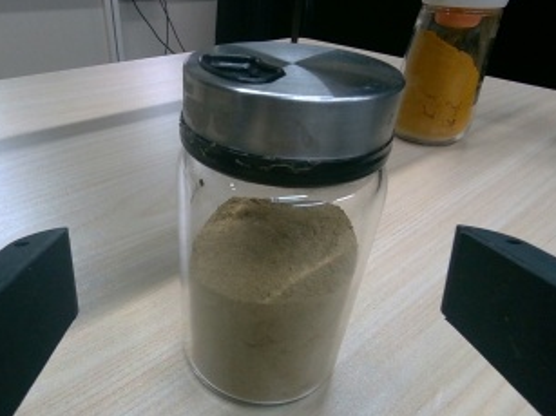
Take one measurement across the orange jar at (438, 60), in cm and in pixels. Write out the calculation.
Real span: about 7.6 cm
Opposite edges: (406, 52), (483, 73)
Apparent span = sqrt((483 - 406)^2 + (73 - 52)^2) = 80 px
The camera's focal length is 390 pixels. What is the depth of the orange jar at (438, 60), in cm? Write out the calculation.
Distance = focal length * real span / apparent span = 390 * 7.6 / 80 = 37.0 cm
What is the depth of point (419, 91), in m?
0.404
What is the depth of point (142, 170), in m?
0.358
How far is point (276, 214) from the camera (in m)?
0.123
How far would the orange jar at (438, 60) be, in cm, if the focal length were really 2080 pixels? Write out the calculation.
Distance = focal length * real span / apparent span = 2080 * 7.6 / 80 = 197.6 cm
